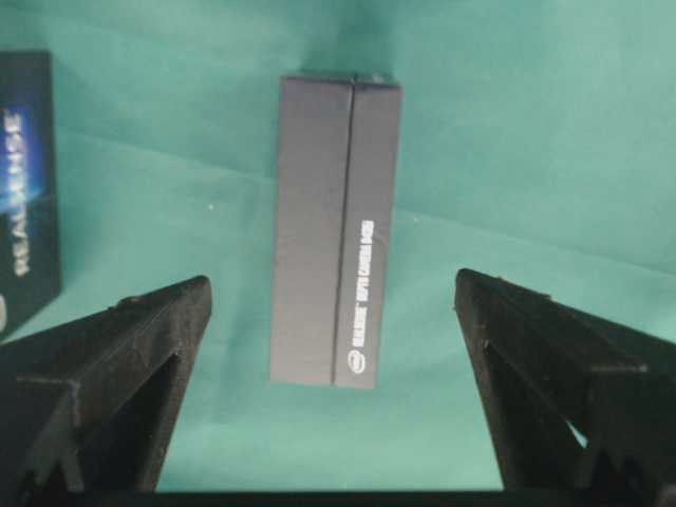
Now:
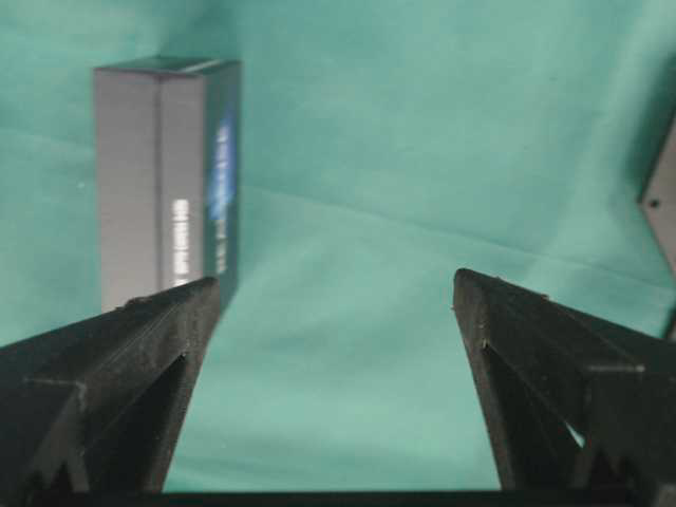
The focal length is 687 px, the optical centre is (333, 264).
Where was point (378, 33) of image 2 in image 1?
[539, 45]
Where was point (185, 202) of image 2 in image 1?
[371, 223]
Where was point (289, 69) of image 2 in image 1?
[443, 83]
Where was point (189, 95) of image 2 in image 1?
[386, 106]
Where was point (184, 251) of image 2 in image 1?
[366, 277]
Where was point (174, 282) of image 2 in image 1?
[355, 309]
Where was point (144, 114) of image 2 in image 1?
[335, 128]
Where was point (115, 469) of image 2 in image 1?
on the gripper
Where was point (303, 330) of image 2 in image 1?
[440, 359]
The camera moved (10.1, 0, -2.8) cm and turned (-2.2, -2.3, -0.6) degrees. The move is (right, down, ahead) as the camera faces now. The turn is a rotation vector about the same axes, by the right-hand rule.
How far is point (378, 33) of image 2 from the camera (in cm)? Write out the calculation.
Match in image 1: (539, 45)
Lens distortion: small
With the camera's turn undone = (539, 45) rotated by (2.2, 2.3, 0.6) degrees = (575, 15)
Parallax in x = 575 - 378 = 197 px
Pixels from centre = 575 - 333 = 242 px
Depth = (focal length * move right - pixels from centre * move ahead) / parallax = (687 * 10.1 - 242 * (-2.8)) / 197 = (6938.7 - (-677.6)) / 197 = 7616.3 / 197 = 38.7 cm
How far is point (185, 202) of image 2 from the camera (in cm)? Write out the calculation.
Match in image 1: (371, 223)
Lens distortion: small
With the camera's turn undone = (371, 223) rotated by (2.2, 2.3, 0.6) degrees = (399, 197)
Parallax in x = 399 - 185 = 214 px
Pixels from centre = 399 - 333 = 66 px
Depth = (focal length * move right - pixels from centre * move ahead) / parallax = (687 * 10.1 - 66 * (-2.8)) / 214 = (6938.7 - (-184.8)) / 214 = 7123.5 / 214 = 33.3 cm
